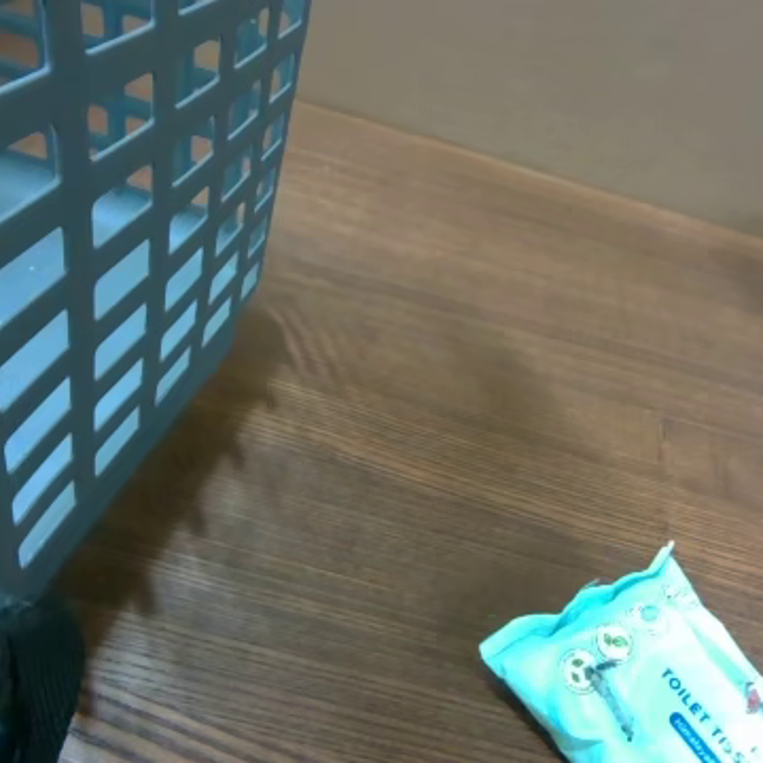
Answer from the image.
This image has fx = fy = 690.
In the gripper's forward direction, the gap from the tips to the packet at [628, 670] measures 3.6 inches.
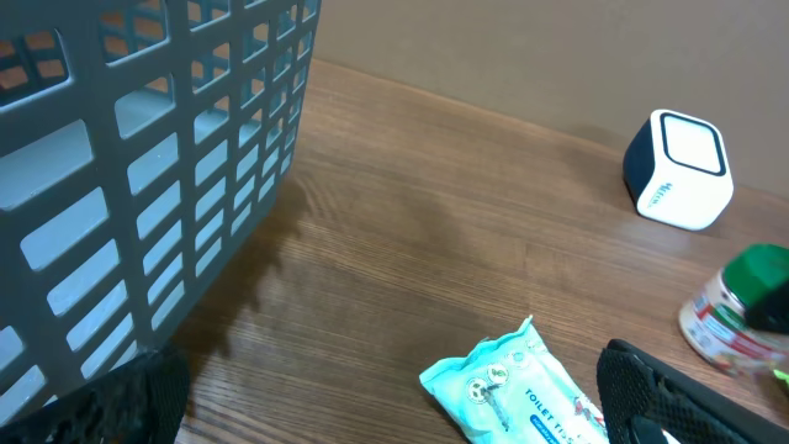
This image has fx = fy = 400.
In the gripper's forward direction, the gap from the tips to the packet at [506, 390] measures 3.6 inches.
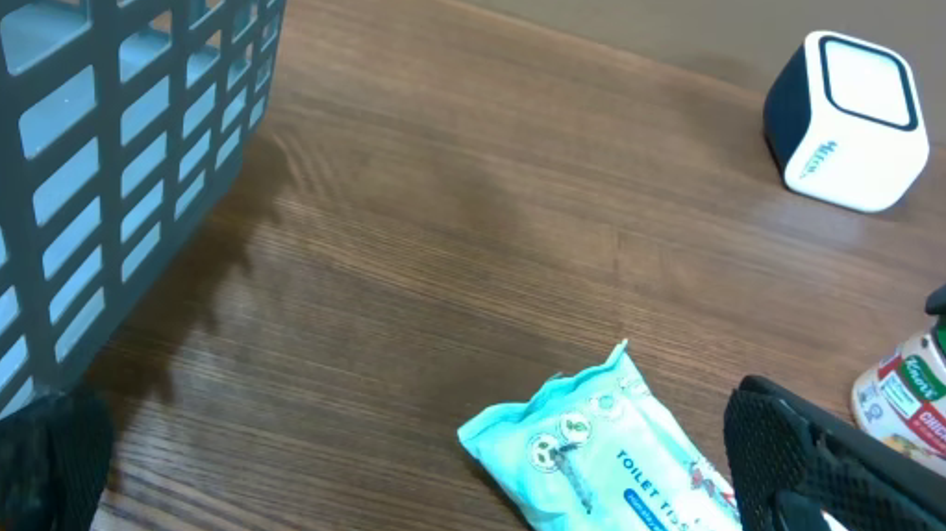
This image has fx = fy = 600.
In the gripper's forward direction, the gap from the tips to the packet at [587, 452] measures 3.5 inches.
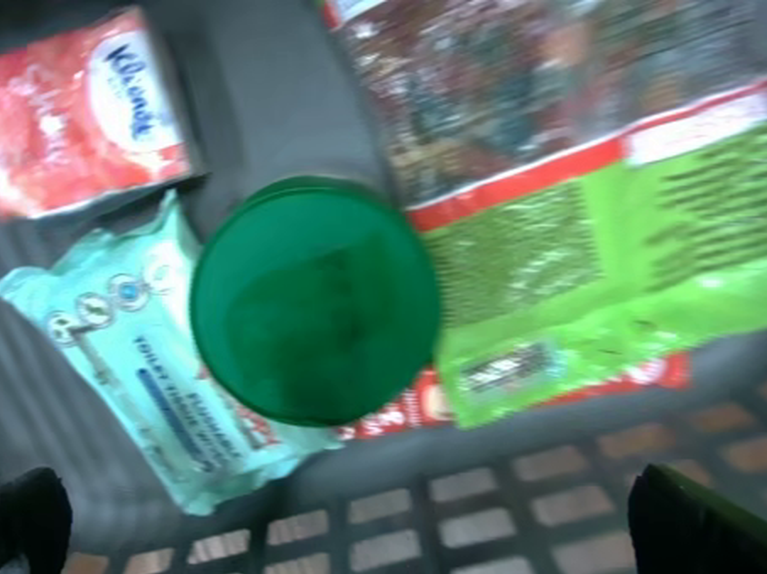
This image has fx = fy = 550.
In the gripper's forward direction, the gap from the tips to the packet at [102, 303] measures 4.0 inches.
